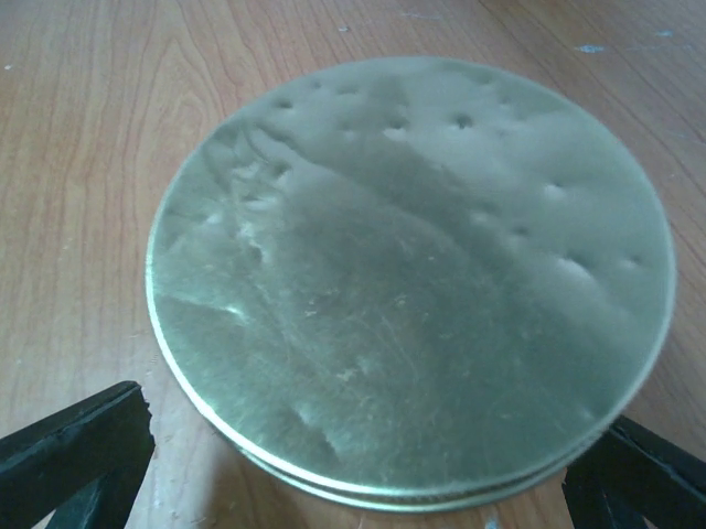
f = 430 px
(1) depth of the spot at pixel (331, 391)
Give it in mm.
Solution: It's about 57 mm away.
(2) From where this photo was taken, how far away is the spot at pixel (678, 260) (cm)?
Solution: Its depth is about 13.9 cm.
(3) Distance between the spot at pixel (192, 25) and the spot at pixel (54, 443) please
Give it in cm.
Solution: 23.5 cm or so.
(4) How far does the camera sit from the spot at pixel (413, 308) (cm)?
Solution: 6.3 cm or so.
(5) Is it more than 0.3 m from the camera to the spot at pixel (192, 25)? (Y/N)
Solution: N.
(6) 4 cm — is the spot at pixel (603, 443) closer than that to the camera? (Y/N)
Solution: N.
